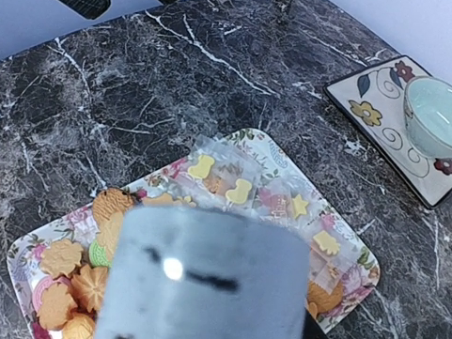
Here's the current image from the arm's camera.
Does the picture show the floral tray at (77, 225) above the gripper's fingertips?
Yes.
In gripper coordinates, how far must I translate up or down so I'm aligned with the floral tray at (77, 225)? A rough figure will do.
Move 11 centimetres down.
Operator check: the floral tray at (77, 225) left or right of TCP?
Left, that's it.
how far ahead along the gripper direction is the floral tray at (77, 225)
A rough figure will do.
15 centimetres from the fingertips.
